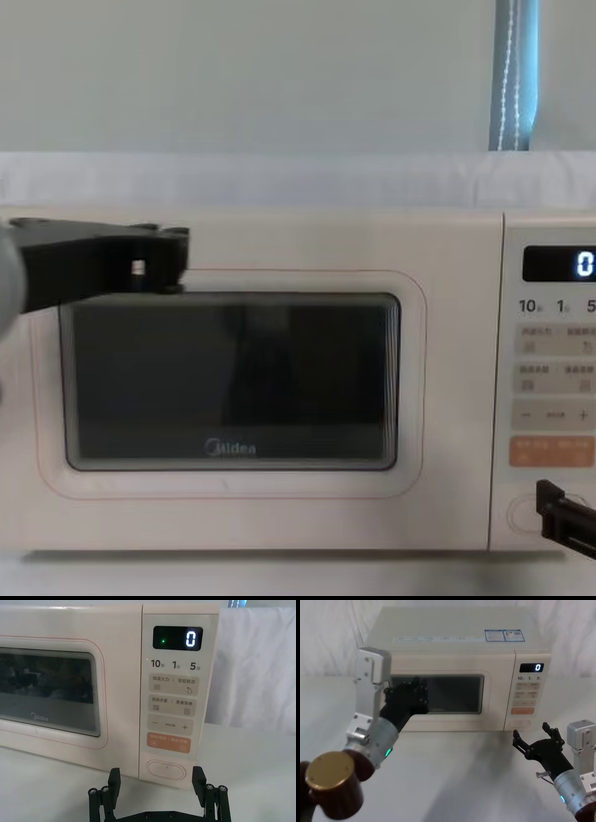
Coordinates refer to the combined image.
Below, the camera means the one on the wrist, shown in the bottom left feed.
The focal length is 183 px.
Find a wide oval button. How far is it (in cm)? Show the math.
Location: (166, 770)
Edges: (146, 766), (185, 774)
Size in the image = √((185 − 146)² + (774 − 766)²) = 40 px
True size ≈ 5.7 cm
Depth = focal length × true size ÷ size in the image = 183 × 5.7 ÷ 40 = 26.1 cm
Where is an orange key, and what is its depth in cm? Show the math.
Location: (169, 742)
Edges: (147, 738), (190, 746)
Size in the image = √((190 − 147)² + (746 − 738)²) = 44 px
True size ≈ 5.8 cm
Depth = focal length × true size ÷ size in the image = 183 × 5.8 ÷ 44 = 24.1 cm
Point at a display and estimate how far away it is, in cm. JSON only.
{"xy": [187, 639], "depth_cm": 19.4}
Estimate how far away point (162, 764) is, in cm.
26.0
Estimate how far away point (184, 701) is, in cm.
21.9
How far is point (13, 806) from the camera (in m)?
0.246
